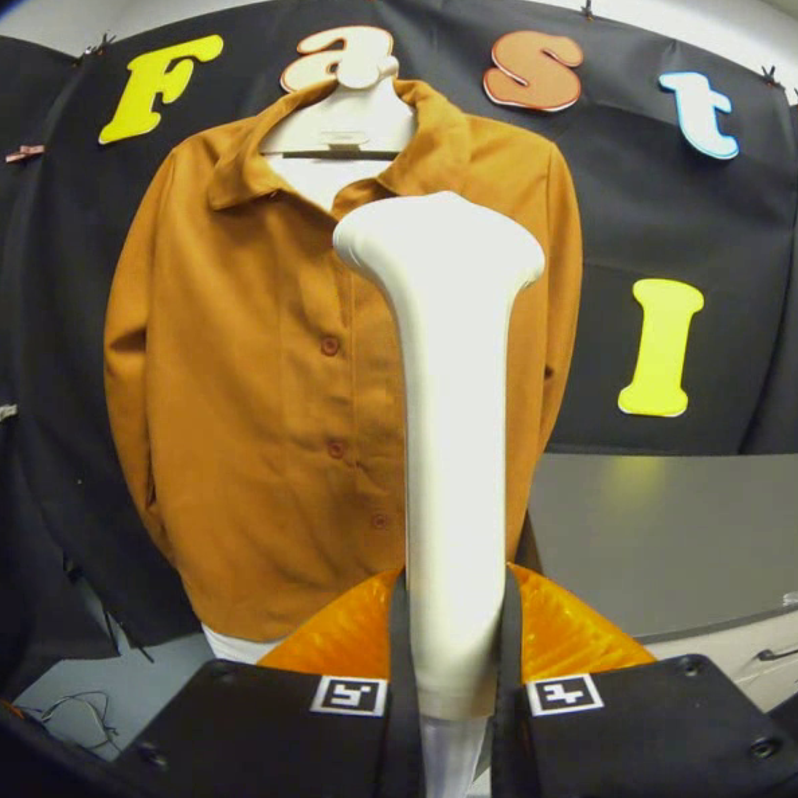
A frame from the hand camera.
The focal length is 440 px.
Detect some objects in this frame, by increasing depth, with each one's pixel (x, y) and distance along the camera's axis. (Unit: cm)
white mannequin: [345, 137], 32.8 cm
brown button-up shirt: [255, 402], 35.0 cm
yellow letter: [669, 306], 78.4 cm

